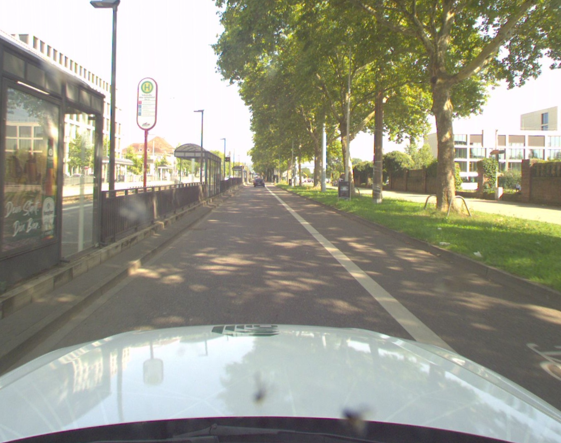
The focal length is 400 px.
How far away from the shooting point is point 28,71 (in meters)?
4.18

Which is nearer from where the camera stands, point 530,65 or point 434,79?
point 434,79

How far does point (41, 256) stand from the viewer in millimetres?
4680

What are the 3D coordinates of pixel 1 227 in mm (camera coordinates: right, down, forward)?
(-6047, 152, 8164)

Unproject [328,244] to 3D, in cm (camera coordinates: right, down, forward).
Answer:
(103, 47, 950)

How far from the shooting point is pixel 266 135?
57857 millimetres

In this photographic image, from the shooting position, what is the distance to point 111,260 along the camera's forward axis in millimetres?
6630

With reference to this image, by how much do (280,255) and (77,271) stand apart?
3821 millimetres

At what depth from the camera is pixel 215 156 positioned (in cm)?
2796

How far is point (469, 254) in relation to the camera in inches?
300

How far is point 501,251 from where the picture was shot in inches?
298

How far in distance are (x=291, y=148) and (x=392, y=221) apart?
151 ft

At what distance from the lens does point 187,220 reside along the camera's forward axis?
13.4m

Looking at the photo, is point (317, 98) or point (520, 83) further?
point (317, 98)

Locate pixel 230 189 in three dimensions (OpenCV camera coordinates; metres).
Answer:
(-5.04, -3.06, 38.62)

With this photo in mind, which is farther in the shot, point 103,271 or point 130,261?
point 130,261

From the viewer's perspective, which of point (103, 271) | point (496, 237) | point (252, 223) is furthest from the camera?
point (252, 223)

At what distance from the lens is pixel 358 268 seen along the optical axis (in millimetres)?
6970

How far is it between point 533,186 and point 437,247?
766 inches

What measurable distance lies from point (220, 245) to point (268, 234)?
7.06 ft

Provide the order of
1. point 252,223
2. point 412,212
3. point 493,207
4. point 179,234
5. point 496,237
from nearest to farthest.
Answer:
1. point 496,237
2. point 179,234
3. point 252,223
4. point 412,212
5. point 493,207

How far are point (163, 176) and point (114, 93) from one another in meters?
70.2

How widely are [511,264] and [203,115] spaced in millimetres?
16615
